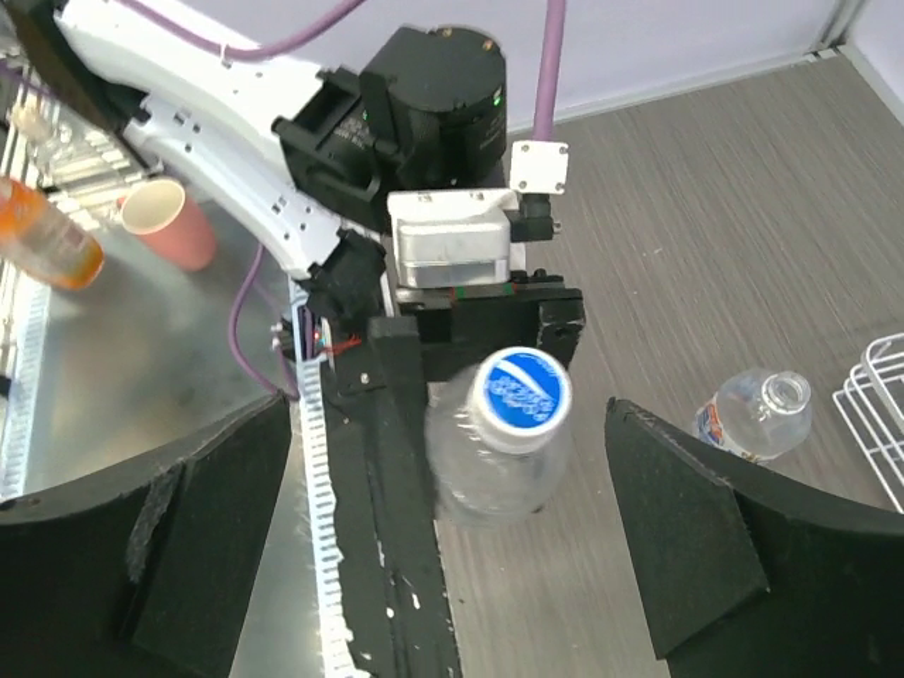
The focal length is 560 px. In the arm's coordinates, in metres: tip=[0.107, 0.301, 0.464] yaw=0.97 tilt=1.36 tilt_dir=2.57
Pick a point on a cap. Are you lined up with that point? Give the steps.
Cap: at (519, 403)
Where the gripper would land if lowered straight down: (468, 474)
Offset right in the picture ≈ 0.021 m
Offset up in the picture ≈ 0.007 m
Picture right, in the arm's axes = (cos(yaw), sin(yaw)) = (cos(0.97), sin(0.97)) = (0.565, 0.825)
Picture up, in the arm's axes = (-sin(yaw), cos(yaw)) = (-0.825, 0.565)
Move = offset right × picture right + offset up × picture up = 0.021 × (0.565, 0.825) + 0.007 × (-0.825, 0.565) = (0.006, 0.021) m
Goal = tip + move = (0.107, 0.301) + (0.006, 0.021) = (0.113, 0.322) m
Distance to move = √(0.006² + 0.021²) = 0.022 m
Lined up (within 0.02 m)? 0.022 ≥ 0.02, so no
